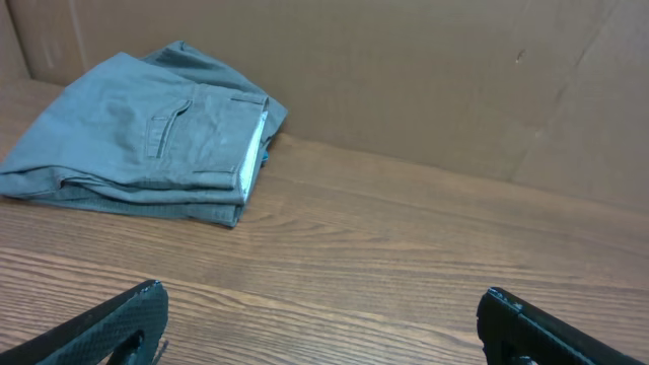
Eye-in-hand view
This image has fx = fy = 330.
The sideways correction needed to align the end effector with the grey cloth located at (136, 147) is 21.4 centimeters left.
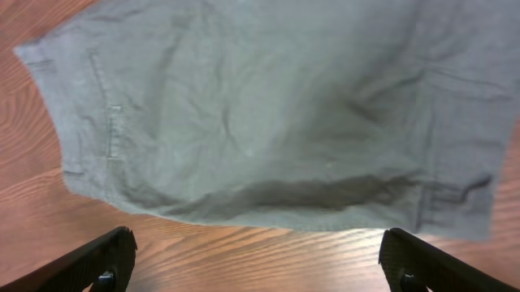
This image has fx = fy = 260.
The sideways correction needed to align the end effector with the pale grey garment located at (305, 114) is 4.7 centimeters right.
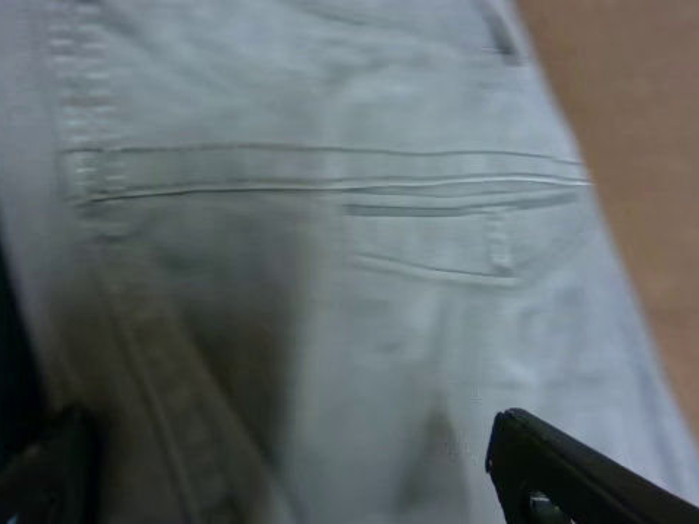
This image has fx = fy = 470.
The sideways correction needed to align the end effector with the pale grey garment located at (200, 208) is 2.2 centimeters left.
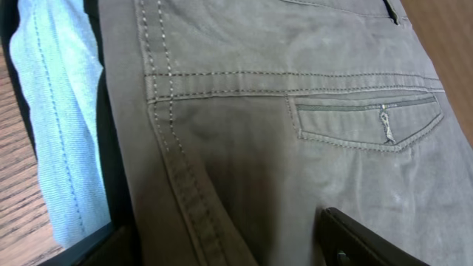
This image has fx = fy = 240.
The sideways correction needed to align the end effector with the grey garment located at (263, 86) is 1.5 centimeters right.
